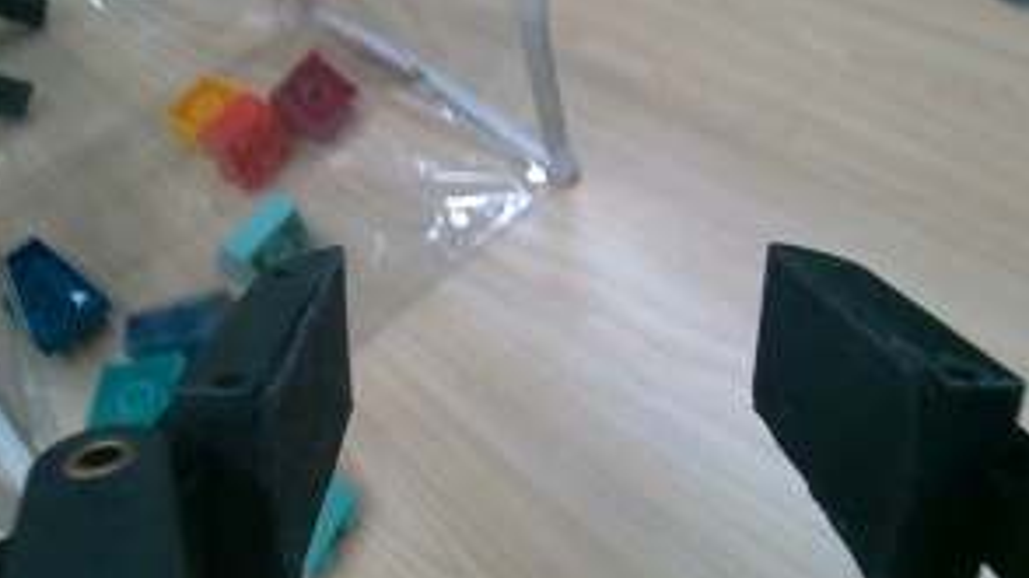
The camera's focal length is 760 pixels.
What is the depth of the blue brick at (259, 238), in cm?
29.7
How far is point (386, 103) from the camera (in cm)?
38.2
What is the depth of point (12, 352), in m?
0.319
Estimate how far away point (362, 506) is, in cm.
26.3
